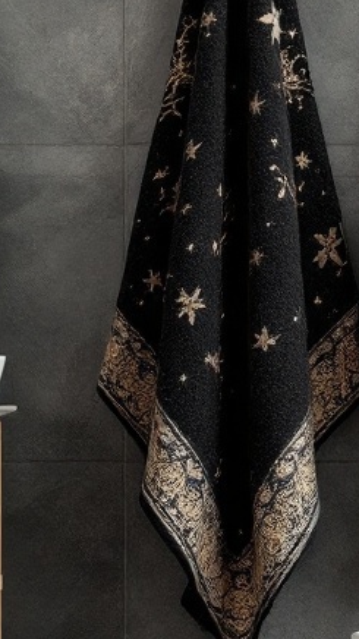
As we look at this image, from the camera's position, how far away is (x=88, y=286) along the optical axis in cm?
472

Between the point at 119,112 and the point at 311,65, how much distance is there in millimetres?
435

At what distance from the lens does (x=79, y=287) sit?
4.73 metres

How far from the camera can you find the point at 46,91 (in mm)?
4754

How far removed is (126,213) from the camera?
4.71 m

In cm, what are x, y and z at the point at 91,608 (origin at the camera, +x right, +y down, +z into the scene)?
(-19, 63, 468)

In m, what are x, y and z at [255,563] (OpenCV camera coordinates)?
(0.16, 0.50, 4.41)

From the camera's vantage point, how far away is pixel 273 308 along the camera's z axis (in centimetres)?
439

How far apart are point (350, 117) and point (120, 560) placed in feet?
3.56

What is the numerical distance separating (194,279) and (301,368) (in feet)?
0.95

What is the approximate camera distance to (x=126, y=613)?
184 inches

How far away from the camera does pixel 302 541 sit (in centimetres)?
438

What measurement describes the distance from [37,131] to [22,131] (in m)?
0.03

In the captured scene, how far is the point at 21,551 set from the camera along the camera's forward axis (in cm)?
471

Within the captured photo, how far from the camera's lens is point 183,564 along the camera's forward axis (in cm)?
440

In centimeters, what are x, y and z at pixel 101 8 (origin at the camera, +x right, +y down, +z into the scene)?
(-17, -68, 473)

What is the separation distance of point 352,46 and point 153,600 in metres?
1.28

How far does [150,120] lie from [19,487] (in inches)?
33.6
